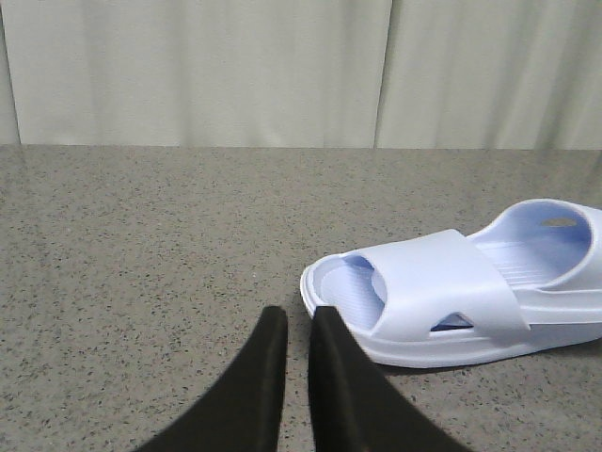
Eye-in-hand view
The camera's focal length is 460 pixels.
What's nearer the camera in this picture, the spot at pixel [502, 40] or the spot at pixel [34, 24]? The spot at pixel [34, 24].
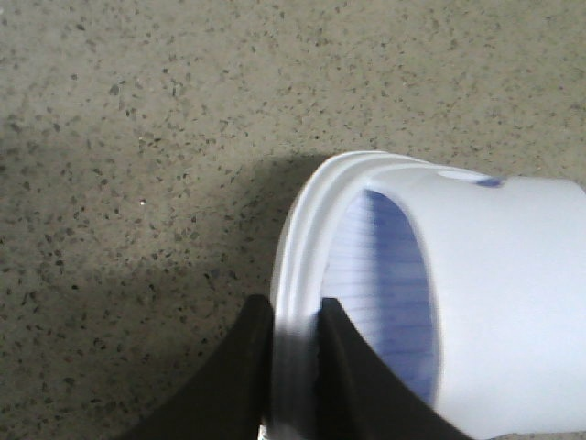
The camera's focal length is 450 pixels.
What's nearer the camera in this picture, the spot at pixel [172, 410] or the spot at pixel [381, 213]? The spot at pixel [172, 410].
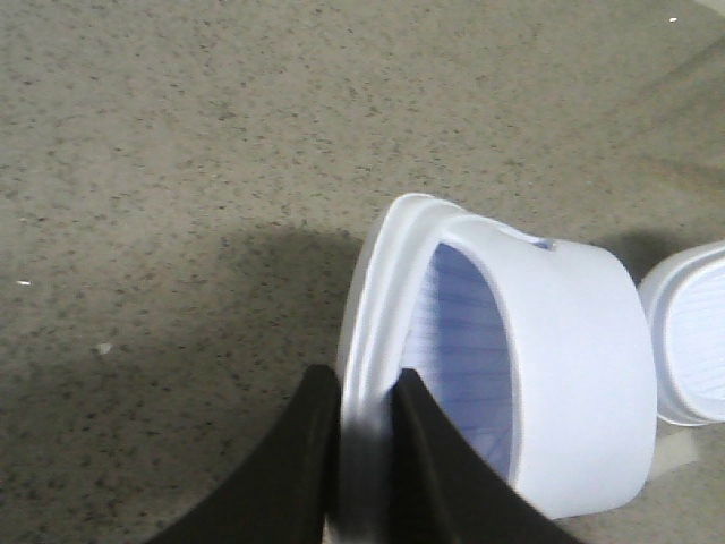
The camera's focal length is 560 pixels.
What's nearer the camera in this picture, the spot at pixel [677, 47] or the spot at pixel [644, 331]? The spot at pixel [644, 331].
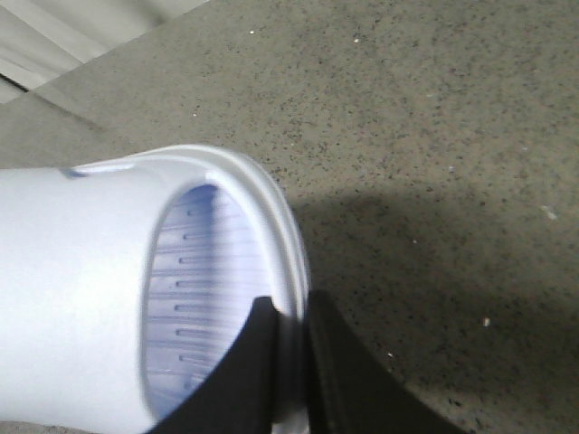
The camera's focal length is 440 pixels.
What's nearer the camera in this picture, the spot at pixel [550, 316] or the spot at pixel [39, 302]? The spot at pixel [39, 302].
